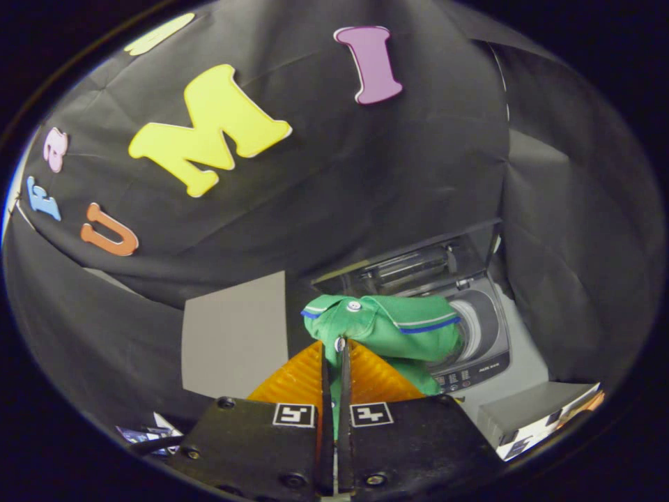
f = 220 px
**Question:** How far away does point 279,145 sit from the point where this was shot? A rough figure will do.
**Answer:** about 50 centimeters

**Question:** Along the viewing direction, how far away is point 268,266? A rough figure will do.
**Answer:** about 100 centimeters

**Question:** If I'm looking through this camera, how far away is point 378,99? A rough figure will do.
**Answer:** about 43 centimeters

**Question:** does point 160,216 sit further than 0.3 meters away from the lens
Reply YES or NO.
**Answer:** YES

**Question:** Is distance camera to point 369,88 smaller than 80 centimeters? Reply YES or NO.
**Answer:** YES

